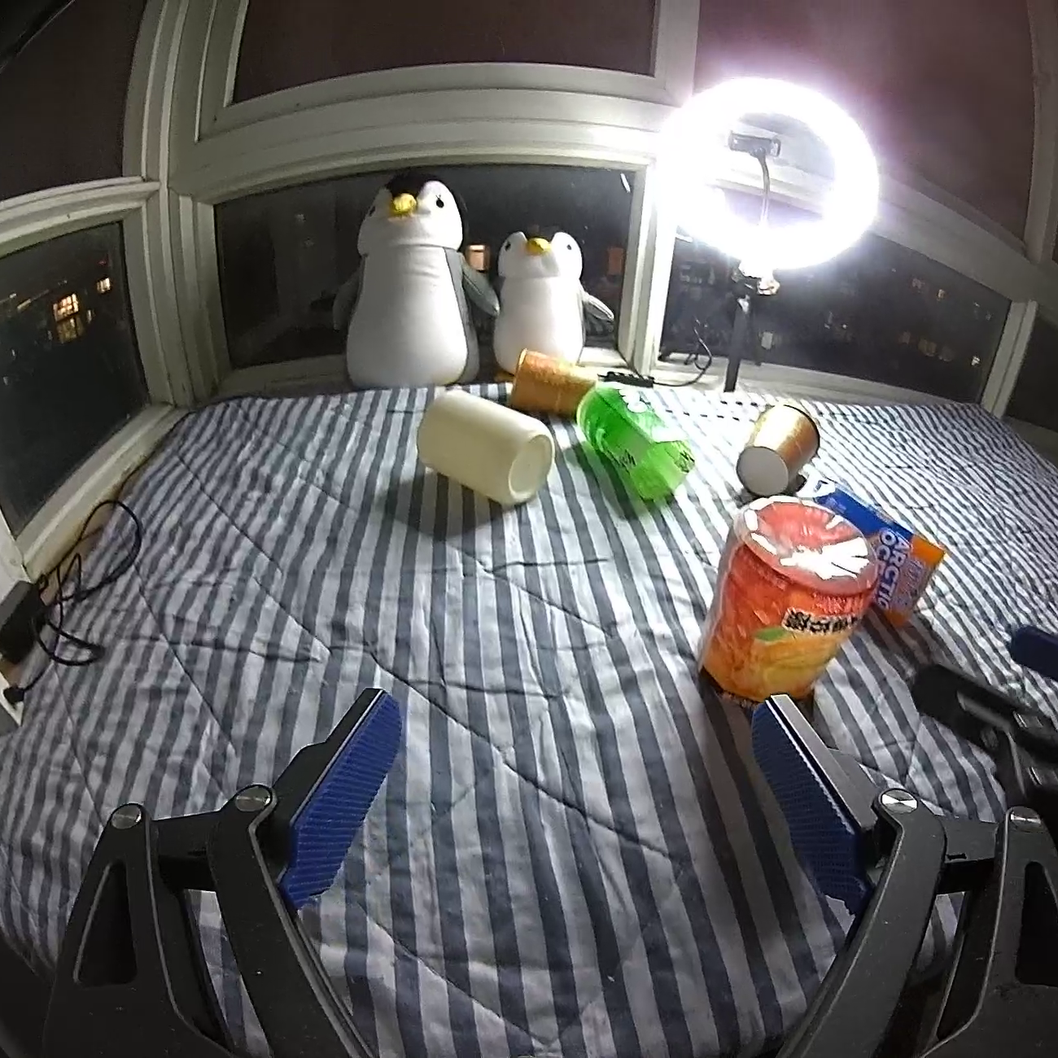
Query: Starting at the green bottle located at [632, 440] and applying the offset to the orange instant-noodle cup located at [791, 599] twice, on which side of the orange instant-noodle cup located at [791, 599] do you land, right or left?
(1) left (2) right
Result: 2
Query: Would tapping the orange instant-noodle cup located at [791, 599] from the left move it closer to the middle of the image?
(1) no (2) yes
Result: 1
Query: With y growing downward, would a filter keeping objects whose y is smaller than the y of the orange instant-noodle cup located at [791, 599] keep the green bottle located at [632, 440]?
(1) no (2) yes
Result: 2
Query: Turn the picture a full 360 degrees. Is the brown paper cup located at [779, 452] now to the left or right of the cream cup located at [486, 446]?
(1) right (2) left
Result: 1
Query: Scanning the picture right to left like Arabic text, which would you reach first, the cream cup located at [486, 446] or the brown paper cup located at [779, 452]?
(1) the cream cup (2) the brown paper cup
Result: 2
